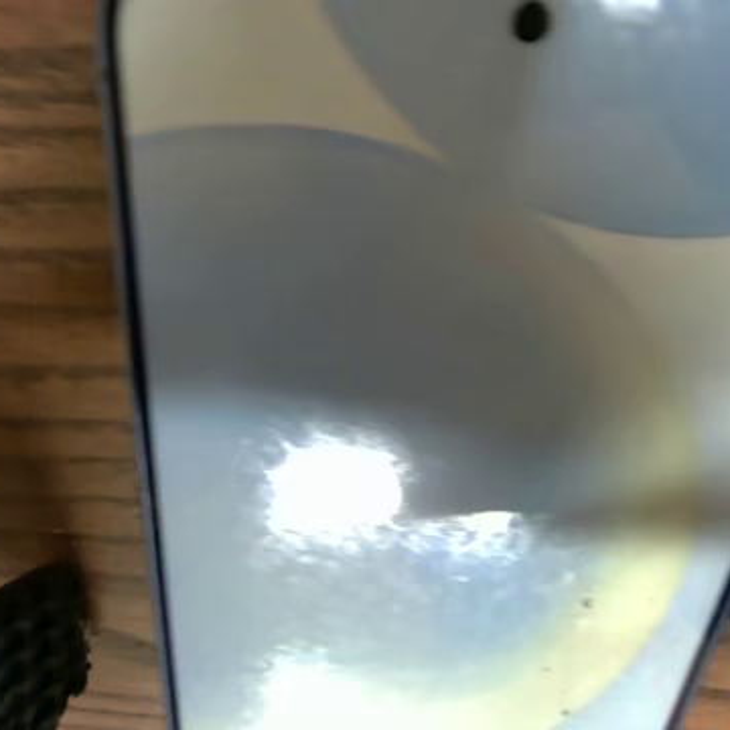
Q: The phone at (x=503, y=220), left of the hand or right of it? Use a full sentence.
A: From the hand's current position, the phone is to the right.
